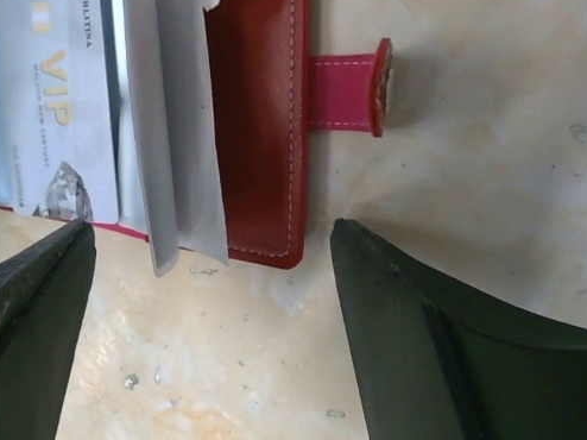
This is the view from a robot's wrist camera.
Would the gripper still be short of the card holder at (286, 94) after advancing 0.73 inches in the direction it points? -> yes
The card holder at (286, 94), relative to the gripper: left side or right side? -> Going by the photo, right.
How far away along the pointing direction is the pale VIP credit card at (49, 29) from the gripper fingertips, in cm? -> Approx. 7.0 centimetres.
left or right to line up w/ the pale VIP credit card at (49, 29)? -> Left, no doubt.
